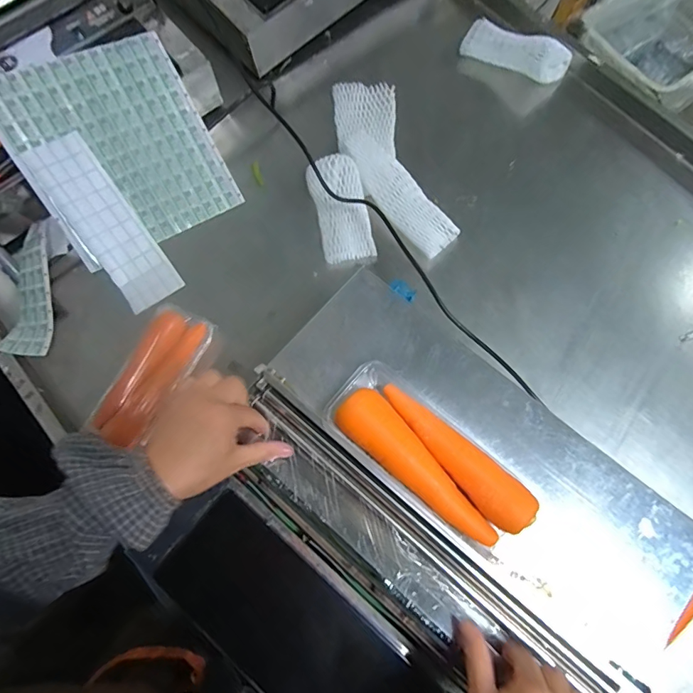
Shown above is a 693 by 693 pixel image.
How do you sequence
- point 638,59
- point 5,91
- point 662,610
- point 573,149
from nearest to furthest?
1. point 662,610
2. point 5,91
3. point 573,149
4. point 638,59

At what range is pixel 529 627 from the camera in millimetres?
417

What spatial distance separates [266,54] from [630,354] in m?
0.814

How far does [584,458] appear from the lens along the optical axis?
0.457 m

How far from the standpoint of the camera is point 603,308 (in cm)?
68.2

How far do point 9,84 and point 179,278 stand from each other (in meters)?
0.342

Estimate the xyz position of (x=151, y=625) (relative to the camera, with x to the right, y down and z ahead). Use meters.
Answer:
(-0.251, 0.363, 0.560)

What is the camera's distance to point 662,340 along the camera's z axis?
0.664m

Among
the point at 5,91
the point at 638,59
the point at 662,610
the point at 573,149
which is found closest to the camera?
the point at 662,610

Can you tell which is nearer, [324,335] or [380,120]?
[324,335]

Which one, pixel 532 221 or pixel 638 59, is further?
pixel 638 59

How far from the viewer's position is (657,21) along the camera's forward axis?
1.690m

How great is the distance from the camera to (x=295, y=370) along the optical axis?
1.632 feet

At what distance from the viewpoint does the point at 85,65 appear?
0.701 m

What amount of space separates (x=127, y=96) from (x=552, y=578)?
89.0 centimetres

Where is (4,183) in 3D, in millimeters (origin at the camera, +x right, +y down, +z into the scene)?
(-511, -243, 693)

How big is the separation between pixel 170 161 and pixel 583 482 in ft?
2.513

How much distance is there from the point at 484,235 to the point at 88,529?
677mm

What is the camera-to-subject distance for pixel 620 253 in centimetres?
71.3

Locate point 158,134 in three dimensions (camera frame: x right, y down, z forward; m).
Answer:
(-0.303, -0.341, 0.740)

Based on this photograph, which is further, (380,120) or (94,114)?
(380,120)

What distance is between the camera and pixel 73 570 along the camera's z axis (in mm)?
368

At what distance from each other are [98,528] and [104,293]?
0.496 m
